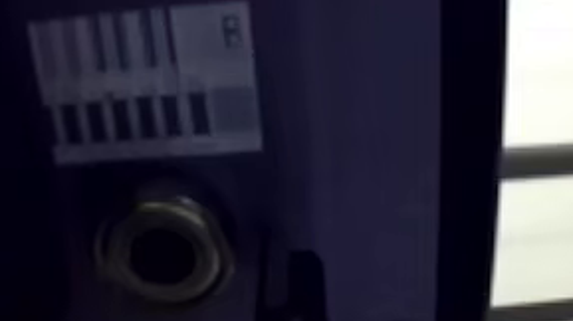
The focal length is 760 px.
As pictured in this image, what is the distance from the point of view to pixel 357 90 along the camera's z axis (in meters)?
0.17

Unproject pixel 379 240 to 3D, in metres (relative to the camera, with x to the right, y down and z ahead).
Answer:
(0.023, 0.020, 0.188)

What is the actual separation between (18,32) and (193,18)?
0.04 meters

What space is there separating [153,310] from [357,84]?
0.259 feet

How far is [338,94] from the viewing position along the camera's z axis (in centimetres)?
17.0

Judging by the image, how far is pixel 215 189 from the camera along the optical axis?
181 mm

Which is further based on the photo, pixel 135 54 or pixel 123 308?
pixel 123 308

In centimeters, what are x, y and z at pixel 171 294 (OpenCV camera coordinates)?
(-2.8, 3.2, 18.0)

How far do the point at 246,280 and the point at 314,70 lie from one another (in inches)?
2.29

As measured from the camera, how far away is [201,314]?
0.642 ft

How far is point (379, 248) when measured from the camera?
189mm

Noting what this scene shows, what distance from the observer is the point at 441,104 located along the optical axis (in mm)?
171

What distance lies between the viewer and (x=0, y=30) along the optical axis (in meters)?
0.16

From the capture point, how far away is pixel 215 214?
0.18 m

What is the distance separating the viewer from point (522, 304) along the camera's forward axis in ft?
0.68

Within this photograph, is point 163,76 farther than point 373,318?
No

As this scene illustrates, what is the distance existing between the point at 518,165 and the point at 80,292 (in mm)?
118

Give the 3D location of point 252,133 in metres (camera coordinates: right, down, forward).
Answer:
(-0.008, -0.006, 0.175)

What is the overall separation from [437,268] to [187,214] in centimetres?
6.5

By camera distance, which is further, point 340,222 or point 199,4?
point 340,222

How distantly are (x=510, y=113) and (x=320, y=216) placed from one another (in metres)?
0.05
